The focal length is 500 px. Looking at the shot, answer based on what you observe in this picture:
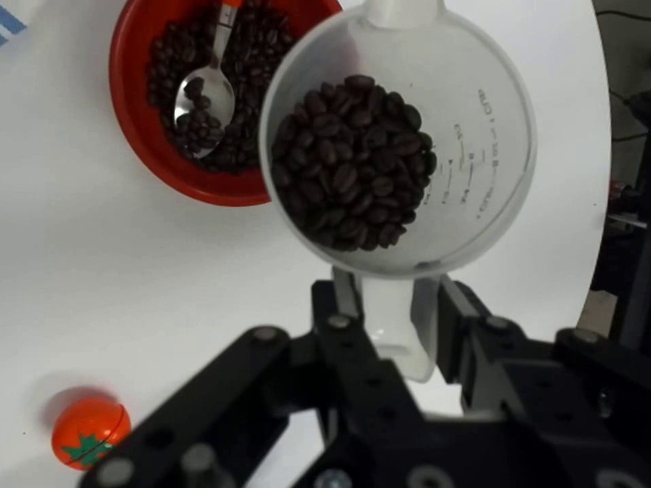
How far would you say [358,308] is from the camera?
0.141 m

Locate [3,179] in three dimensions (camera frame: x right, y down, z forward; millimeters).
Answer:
(-227, -45, 338)

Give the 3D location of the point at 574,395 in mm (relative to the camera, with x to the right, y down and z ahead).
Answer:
(48, 29, 99)

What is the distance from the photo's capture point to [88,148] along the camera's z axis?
0.352m

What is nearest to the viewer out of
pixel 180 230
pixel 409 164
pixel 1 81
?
pixel 409 164

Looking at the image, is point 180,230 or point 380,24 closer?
point 380,24

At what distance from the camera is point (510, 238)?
516 mm

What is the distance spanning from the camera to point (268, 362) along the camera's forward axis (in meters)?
0.110

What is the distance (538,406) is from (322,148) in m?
0.124

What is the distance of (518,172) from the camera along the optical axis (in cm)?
17.5

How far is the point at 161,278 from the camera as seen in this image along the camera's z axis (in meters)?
0.400

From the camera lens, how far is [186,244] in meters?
0.399

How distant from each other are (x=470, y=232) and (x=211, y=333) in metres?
0.304

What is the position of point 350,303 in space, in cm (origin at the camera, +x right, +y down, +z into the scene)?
(0.7, 1.7, 14.1)

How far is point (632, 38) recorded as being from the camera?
1354 mm

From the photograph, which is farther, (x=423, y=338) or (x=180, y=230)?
(x=180, y=230)

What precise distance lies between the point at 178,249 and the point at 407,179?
0.252 metres

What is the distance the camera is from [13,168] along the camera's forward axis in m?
0.339

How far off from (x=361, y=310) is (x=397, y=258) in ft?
0.177

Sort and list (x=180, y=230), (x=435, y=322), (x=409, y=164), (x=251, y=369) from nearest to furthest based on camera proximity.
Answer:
(x=251, y=369)
(x=435, y=322)
(x=409, y=164)
(x=180, y=230)

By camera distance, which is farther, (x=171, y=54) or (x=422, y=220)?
(x=171, y=54)

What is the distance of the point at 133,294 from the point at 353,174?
0.890ft

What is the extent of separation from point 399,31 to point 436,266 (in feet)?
0.266
